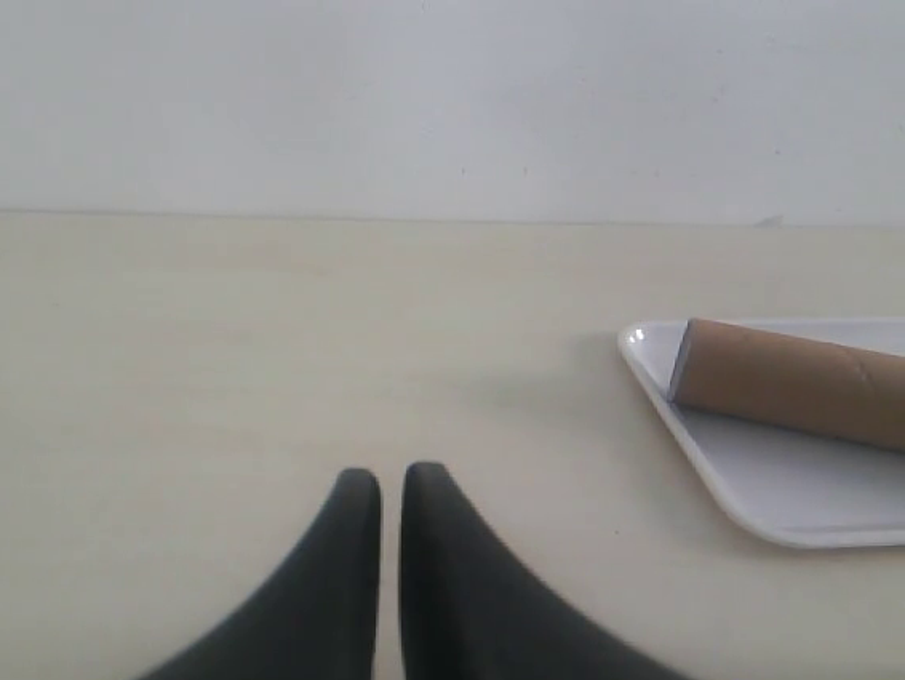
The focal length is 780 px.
How much reach is still needed along the approach axis to get level with the cardboard tube in m?
=> approx. 0.274 m
Could you estimate how far the white tray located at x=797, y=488 is from the fingertips of the gripper in m?
=> approx. 0.343 m
teleop check: sideways distance from claw to the cardboard tube in m?
=> right: 0.218 m
